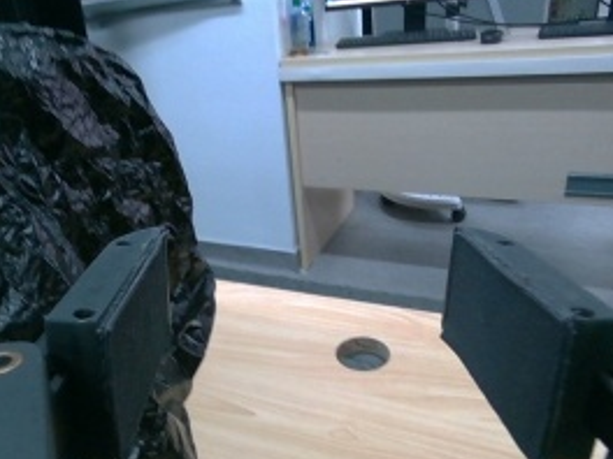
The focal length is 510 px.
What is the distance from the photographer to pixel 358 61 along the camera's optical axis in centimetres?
145.2

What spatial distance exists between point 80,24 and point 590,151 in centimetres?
143.1

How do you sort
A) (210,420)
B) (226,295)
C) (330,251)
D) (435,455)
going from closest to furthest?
(435,455) < (210,420) < (226,295) < (330,251)

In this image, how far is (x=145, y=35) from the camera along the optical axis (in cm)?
165.7

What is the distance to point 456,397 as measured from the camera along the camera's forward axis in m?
0.42

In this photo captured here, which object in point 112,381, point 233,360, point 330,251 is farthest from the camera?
point 330,251

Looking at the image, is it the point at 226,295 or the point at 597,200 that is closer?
the point at 226,295

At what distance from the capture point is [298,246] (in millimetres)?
1786

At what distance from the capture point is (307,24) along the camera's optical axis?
153.3 cm

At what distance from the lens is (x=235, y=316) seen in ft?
1.76

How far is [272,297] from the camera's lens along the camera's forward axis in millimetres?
568

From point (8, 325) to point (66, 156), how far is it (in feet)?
0.21

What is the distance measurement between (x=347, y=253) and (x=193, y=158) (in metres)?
0.67

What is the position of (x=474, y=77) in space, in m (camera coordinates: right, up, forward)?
(0.437, 0.398, 1.355)

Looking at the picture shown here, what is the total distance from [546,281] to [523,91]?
1.40m

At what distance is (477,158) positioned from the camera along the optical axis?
4.752 ft

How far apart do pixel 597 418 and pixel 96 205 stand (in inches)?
6.95

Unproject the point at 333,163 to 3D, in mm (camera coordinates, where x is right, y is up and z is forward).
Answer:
(82, 212, 1626)

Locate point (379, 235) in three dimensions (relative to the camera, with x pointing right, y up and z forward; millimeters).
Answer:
(284, -23, 2025)

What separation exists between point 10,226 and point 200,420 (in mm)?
291

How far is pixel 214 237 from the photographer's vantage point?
6.288 ft

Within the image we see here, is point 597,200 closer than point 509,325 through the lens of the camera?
No

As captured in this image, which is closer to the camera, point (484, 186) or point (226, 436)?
point (226, 436)
